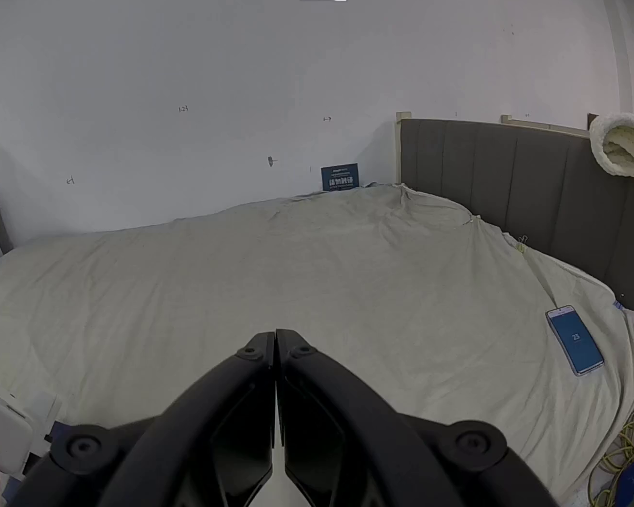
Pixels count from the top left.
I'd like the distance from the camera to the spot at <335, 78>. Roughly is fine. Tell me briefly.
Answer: Roughly 1.02 m from the viewpoint.
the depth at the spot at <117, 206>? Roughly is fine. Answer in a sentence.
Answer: Its depth is about 1.01 m.
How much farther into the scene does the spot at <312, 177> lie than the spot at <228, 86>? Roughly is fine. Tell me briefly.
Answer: Just about 0.26 m.
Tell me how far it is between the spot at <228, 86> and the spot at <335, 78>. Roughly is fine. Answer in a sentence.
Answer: They're about 0.46 m apart.
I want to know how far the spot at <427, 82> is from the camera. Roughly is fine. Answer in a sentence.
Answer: The depth is 1.12 m.
